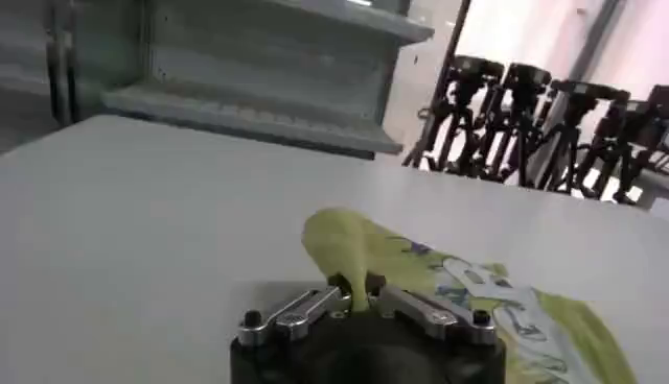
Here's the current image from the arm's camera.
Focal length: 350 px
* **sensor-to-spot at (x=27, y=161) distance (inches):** 14.9
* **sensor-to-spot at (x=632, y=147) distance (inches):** 56.3
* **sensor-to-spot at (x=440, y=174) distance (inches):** 27.7
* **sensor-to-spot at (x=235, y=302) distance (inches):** 10.0
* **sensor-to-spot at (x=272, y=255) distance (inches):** 12.5
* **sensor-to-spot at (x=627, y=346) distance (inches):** 12.0
